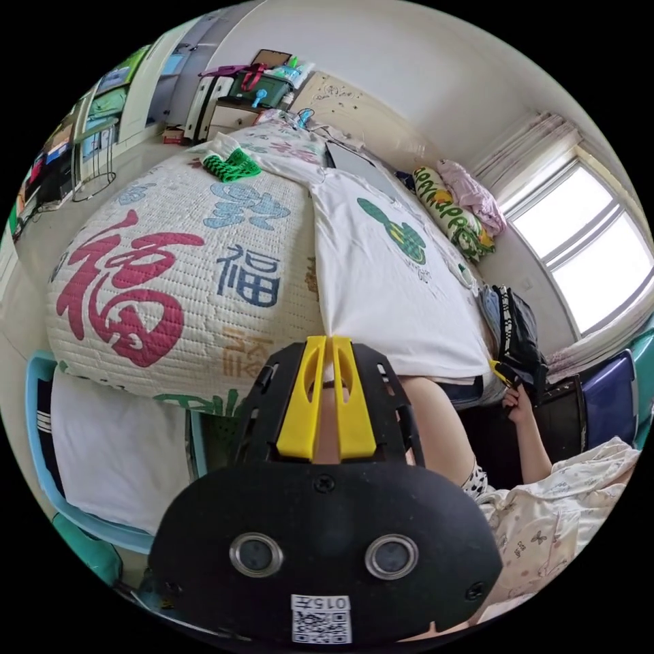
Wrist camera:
Tell me the distance between the camera and the surface at <231, 273>. (in cm) Digits only.
25.3
Which one's nearer, the surface at <230, 210> or the surface at <184, 375>?
surface at <184, 375>
Estimate how far from the lens the surface at <426, 267> is. (in cm) Digits only.
63.3
Tell me the distance from the viewpoint to the surface at <383, 269>. (in cm) Digits only.
45.1
Is the surface at <432, 216> more than 300 centimetres from where the picture was taken?
No
If I'm looking through this camera, how far away is the surface at <204, 465>? (in cm) Digits only.
31.8
